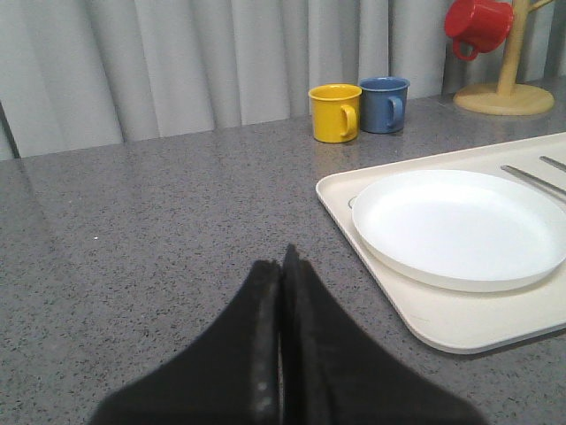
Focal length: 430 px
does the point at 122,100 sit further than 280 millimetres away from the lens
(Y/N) Y
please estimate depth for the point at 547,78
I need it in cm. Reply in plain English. Measured from the camera, the point at 547,78 is 84.9 centimetres away.
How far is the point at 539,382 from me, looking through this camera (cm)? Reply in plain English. Relative to the camera, the point at 539,382 sits at a depth of 26.6 centimetres.
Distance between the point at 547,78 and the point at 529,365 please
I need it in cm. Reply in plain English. The Euclidean distance from the point at 547,78 to the point at 529,365 measures 75.1 centimetres.
